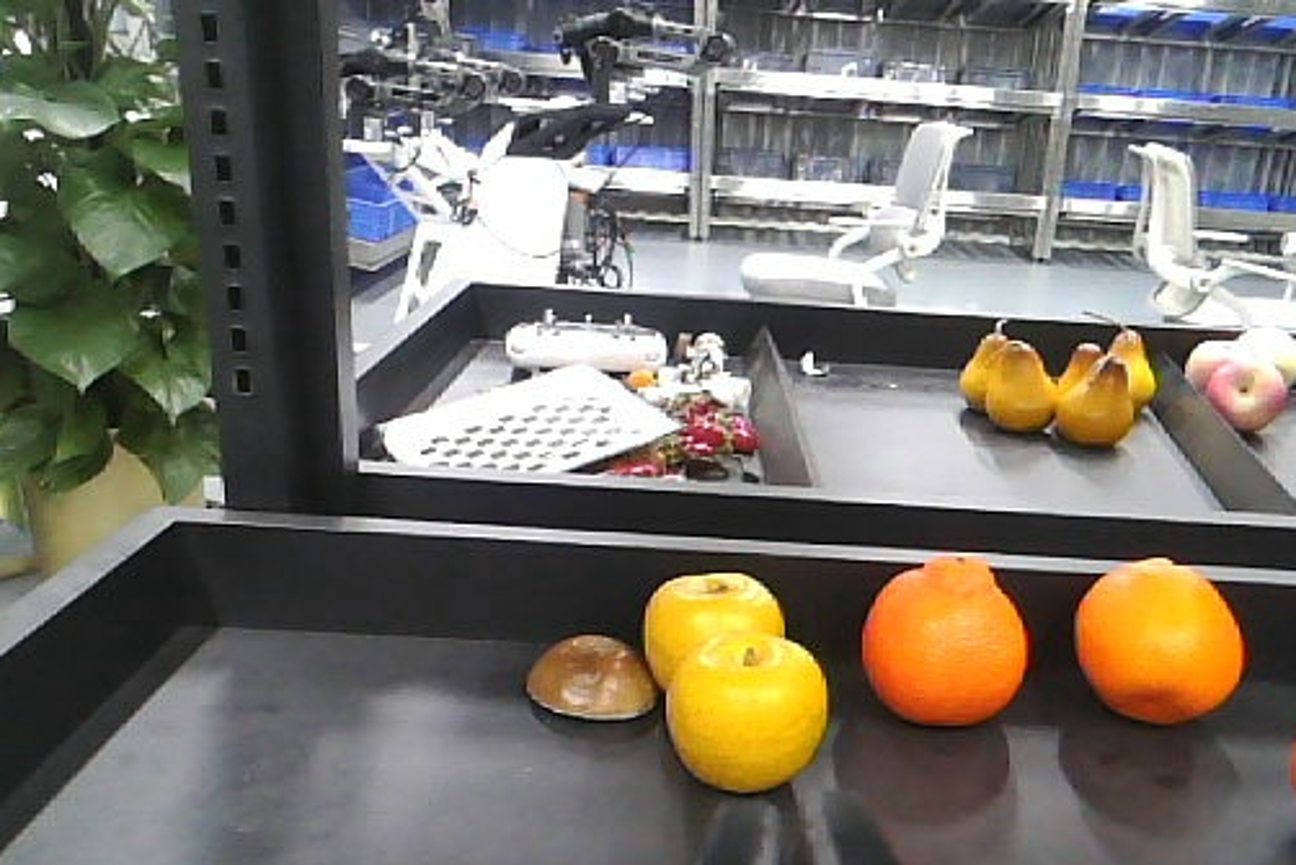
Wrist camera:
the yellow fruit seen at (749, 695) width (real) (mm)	82
